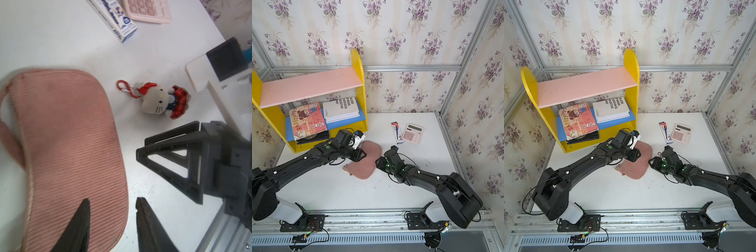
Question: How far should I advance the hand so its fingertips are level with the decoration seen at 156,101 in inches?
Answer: 7.5 in

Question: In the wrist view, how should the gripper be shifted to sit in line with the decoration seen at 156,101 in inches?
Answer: Right 3.1 in, up 0.2 in

